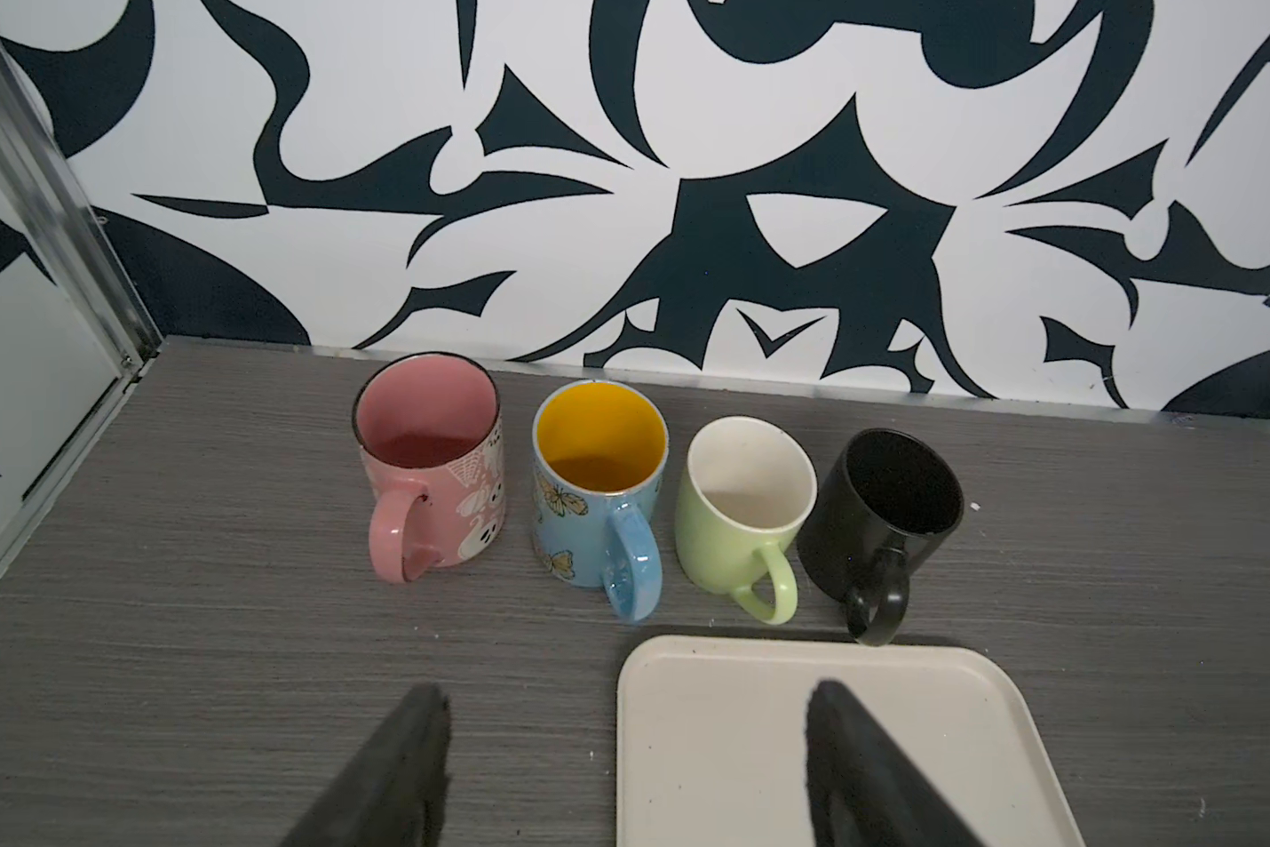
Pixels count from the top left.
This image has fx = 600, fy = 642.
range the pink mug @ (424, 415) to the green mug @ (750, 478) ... 0.23 m
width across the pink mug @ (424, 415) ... 0.08 m
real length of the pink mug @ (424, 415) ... 0.13 m
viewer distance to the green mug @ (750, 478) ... 0.43 m
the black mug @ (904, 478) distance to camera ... 0.43 m
